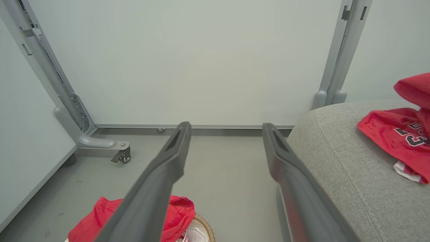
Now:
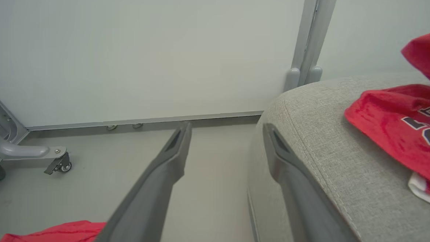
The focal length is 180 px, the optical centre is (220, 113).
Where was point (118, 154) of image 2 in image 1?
hidden
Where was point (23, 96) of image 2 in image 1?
[101, 99]
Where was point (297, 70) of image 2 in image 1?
[324, 92]
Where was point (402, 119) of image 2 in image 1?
[394, 129]
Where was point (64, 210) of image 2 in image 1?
[126, 191]
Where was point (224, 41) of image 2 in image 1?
[264, 66]
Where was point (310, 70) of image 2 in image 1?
[336, 93]
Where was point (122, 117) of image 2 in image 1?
[173, 122]
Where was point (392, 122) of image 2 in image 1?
[387, 130]
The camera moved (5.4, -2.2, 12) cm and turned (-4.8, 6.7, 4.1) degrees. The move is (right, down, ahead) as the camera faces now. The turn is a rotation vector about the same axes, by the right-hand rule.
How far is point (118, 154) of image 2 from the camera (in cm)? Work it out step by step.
Match in image 1: hidden, so can't triangulate
Estimated depth ≈ 62.0 cm
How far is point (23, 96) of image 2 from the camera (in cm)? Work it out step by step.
Match in image 1: (101, 99)
Lens distortion: too large to triangulate
Estimated depth ≈ 54.8 cm
